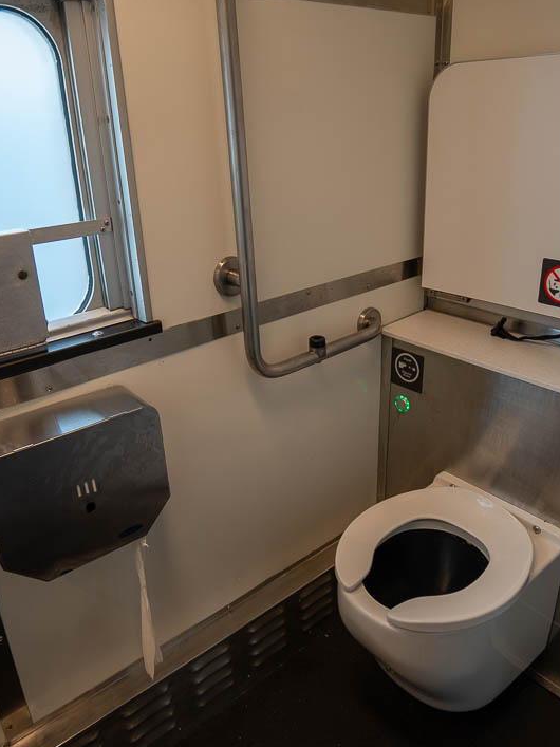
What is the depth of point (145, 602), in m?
1.293
